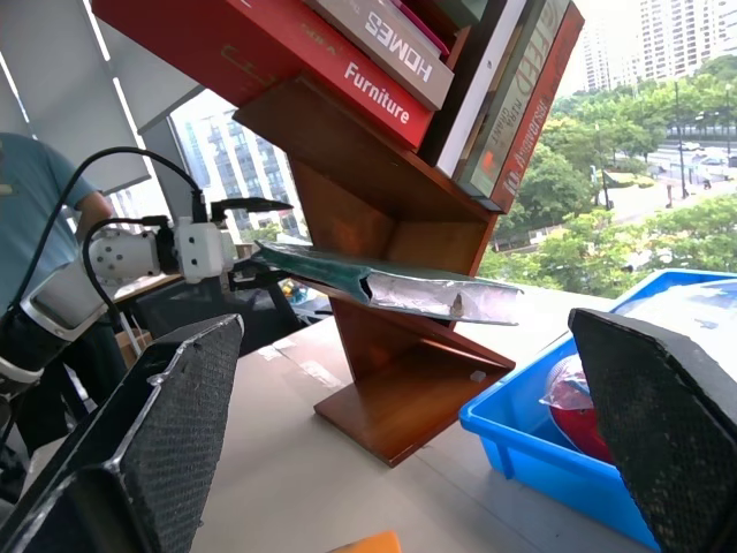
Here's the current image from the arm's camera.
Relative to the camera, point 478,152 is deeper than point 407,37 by 55 mm.
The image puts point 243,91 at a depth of 391 mm.
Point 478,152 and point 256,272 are 238 mm apart.
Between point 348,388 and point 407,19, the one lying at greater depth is point 348,388.
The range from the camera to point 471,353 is 526 mm.
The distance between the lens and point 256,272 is 448 mm.
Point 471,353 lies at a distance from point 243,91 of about 364 mm.
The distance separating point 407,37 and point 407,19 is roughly 17 mm.
